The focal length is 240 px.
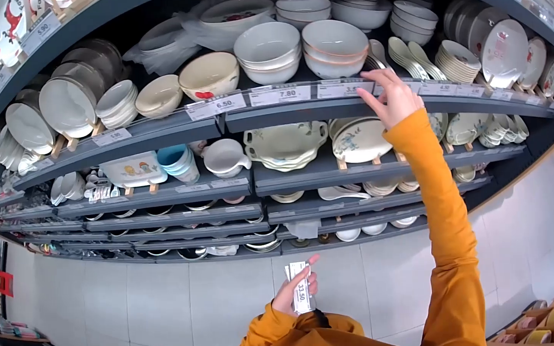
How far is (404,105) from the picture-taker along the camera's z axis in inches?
11.44

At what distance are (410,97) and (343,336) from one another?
431 mm

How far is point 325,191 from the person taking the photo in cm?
90.6

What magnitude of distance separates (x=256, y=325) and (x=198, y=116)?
1.335 feet

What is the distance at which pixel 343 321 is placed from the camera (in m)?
0.530

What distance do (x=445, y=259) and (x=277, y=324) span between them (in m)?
0.322

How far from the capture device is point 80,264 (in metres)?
1.466

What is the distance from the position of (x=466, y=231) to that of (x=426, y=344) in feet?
0.613

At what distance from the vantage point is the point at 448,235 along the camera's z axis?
11.13 inches

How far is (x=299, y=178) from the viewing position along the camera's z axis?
0.650m

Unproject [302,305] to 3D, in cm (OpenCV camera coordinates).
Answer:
(5.1, 26.2, 41.0)

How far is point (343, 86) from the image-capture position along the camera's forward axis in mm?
370

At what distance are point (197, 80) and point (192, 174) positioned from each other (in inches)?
11.28

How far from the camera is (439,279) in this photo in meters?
0.284

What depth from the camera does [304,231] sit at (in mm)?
1081

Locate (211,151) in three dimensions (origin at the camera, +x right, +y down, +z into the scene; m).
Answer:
(-0.188, -0.062, 0.657)

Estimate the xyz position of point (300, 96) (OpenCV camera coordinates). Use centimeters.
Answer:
(3.9, -12.9, 38.0)
